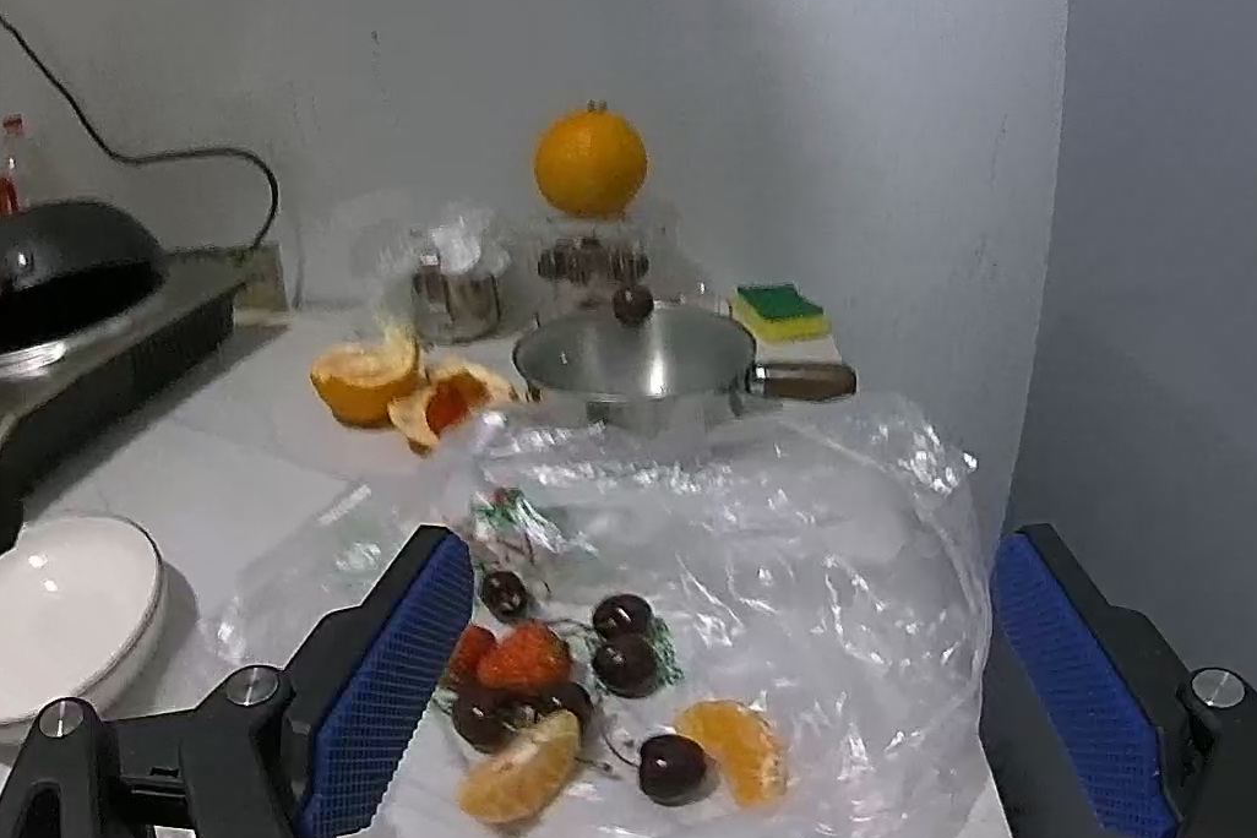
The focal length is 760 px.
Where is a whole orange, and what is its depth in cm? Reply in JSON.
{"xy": [591, 164], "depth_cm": 58.3}
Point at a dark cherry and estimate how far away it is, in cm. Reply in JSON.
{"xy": [671, 762], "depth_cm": 25.1}
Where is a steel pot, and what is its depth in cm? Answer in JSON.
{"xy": [685, 364], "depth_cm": 53.7}
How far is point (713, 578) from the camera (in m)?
0.348
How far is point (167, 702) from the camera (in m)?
0.254
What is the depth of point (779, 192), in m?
0.752
